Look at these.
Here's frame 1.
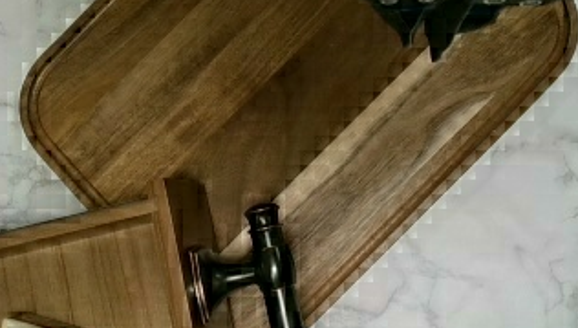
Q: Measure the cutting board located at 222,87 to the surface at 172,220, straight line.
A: 5.6 in
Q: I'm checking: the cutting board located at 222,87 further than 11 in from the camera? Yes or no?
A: yes
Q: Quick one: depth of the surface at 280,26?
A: 18.0 in
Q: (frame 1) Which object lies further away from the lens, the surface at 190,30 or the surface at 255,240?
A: the surface at 190,30
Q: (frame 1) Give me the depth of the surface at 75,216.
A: 14.3 in
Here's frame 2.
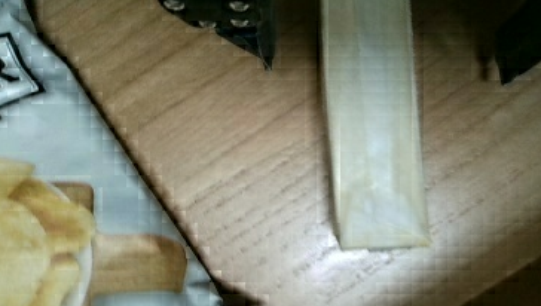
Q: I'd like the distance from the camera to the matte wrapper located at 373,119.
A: 6.0 in
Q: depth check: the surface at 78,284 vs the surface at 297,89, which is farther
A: the surface at 297,89
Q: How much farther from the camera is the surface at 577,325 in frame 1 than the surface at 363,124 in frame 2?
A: 10.6 in
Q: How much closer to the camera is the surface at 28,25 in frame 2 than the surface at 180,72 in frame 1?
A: 10.9 in
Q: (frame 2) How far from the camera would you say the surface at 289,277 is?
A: 7.4 in
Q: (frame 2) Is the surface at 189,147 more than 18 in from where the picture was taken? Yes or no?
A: no
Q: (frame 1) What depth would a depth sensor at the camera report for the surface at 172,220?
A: 14.0 in
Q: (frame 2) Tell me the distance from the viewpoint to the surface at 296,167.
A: 7.4 in
